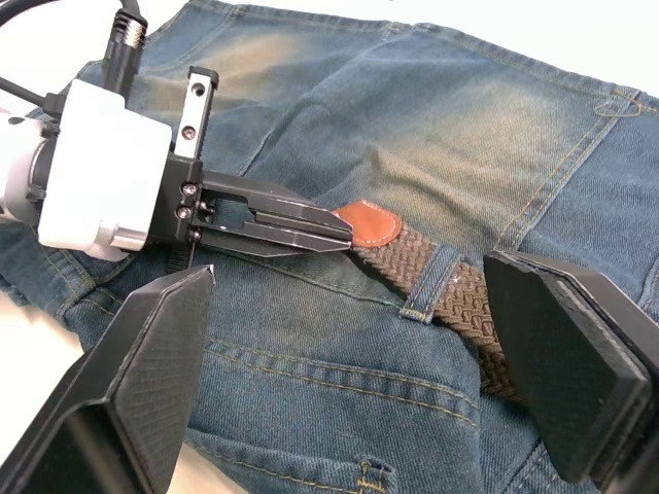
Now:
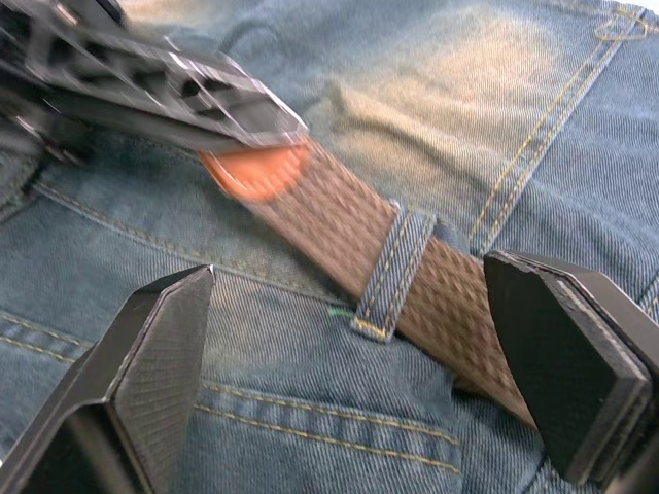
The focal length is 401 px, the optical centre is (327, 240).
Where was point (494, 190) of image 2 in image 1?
[500, 237]
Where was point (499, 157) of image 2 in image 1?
[506, 212]
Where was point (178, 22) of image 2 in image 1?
[245, 96]
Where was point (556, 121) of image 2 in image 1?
[556, 185]
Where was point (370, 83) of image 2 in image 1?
[401, 149]
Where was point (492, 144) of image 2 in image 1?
[501, 202]
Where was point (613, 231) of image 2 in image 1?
hidden
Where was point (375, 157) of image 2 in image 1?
[404, 209]
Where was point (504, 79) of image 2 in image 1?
[514, 148]
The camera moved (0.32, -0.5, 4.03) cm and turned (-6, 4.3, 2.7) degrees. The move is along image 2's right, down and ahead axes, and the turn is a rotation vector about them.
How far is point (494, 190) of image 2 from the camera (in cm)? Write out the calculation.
Same point in image 1: (500, 237)
Lens distortion: small
With the camera's turn undone = (500, 237) rotated by (6, -4.3, -2.7) degrees = (465, 188)
Shift in x = 465 - 494 = -29 px
Pixels from centre = 465 - 327 = 138 px
Depth = (focal length * move right - pixels from centre * move ahead) / shift = (401 * 0.32 - 138 * 4.03) / (-29) = (128.32 - 556.14) / (-29) = -427.82 / (-29) = 14.8 cm
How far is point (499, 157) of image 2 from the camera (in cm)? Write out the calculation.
Same point in image 1: (506, 212)
Lens distortion: small
With the camera's turn undone = (506, 212) rotated by (6, -4.3, -2.7) degrees = (471, 163)
Shift in x = 471 - 499 = -28 px
Pixels from centre = 471 - 327 = 144 px
Depth = (focal length * move right - pixels from centre * move ahead) / shift = (401 * 0.32 - 144 * 4.03) / (-28) = (128.32 - 580.32) / (-28) = -452 / (-28) = 16.1 cm
